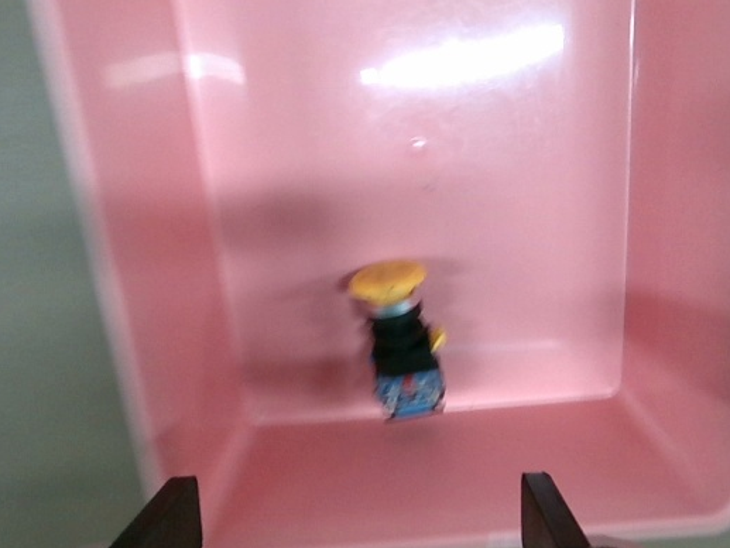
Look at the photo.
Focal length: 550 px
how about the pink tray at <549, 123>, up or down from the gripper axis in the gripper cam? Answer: Up.
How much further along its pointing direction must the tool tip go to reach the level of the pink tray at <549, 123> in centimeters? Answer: 12.7 cm.
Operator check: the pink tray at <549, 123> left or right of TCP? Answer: Right.
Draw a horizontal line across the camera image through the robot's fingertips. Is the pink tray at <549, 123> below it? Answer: No.
